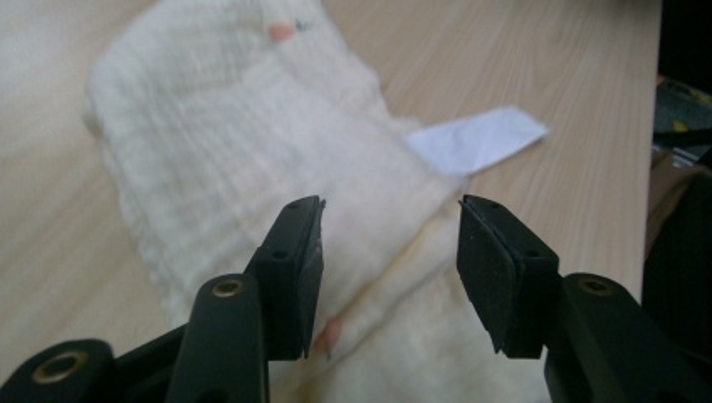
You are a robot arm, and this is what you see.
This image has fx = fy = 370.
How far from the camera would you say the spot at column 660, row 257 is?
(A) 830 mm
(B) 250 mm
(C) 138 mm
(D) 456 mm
(B)
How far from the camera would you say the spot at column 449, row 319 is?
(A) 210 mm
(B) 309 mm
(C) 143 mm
(C)
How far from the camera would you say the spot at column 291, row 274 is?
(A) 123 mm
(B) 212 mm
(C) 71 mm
(C)
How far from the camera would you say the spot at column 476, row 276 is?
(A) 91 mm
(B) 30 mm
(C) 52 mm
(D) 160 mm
(A)
